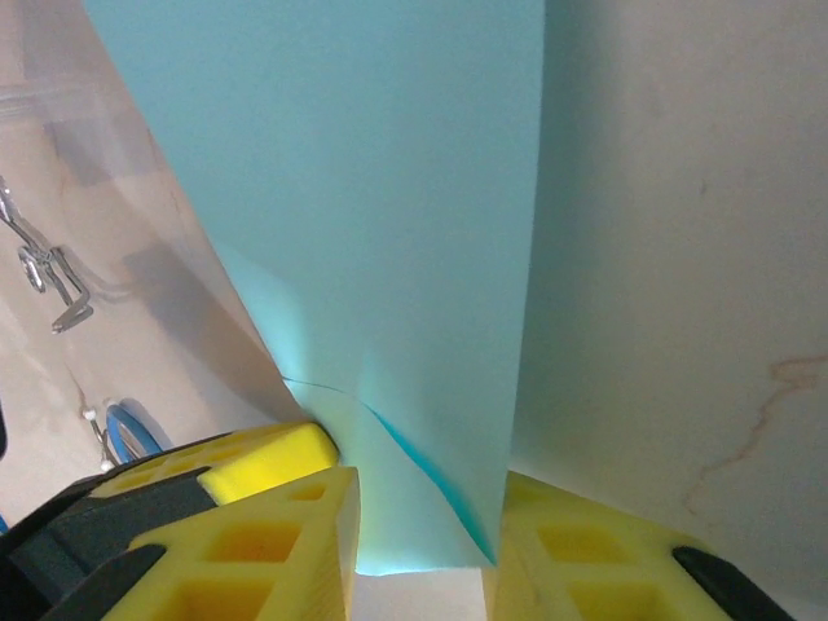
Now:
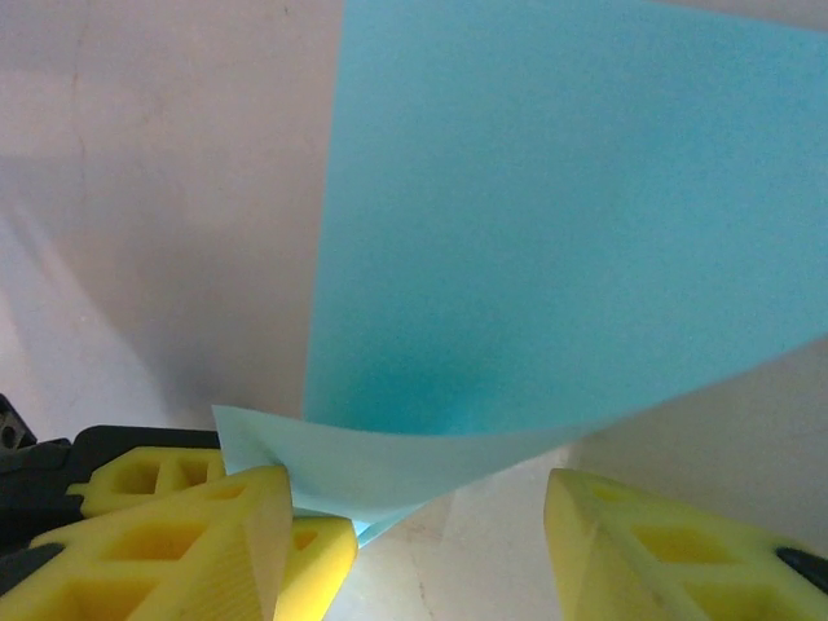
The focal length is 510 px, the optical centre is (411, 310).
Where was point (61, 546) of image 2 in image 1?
on the gripper
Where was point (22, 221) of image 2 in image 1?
[154, 294]
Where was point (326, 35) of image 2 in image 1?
out of view
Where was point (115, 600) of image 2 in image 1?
on the gripper
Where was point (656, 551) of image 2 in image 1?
on the gripper
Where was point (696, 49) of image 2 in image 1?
out of view
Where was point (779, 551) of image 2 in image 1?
on the gripper
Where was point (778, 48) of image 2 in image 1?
out of view
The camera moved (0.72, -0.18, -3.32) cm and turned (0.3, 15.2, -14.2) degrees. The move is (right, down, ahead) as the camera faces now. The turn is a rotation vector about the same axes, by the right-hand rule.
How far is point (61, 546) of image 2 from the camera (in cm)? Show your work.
Match in image 1: it moves with the camera, so can't triangulate
Depth by eye: about 6.4 cm
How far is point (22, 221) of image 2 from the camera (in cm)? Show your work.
Match in image 1: (154, 294)
Lens distortion: small
With the camera's turn undone = (154, 294) rotated by (-0.3, -15.2, 14.2) degrees = (-30, 200)
Parallax in x = -30 - 22 = -52 px
Pixels from centre = -30 - 411 = -441 px
Depth = (focal length * move right - pixels from centre * move ahead) / parallax = (510 * 0.72 - (-441) * (-3.32)) / (-52) = (367.2 - 1464.12) / (-52) = -1096.92 / (-52) = 21.1 cm
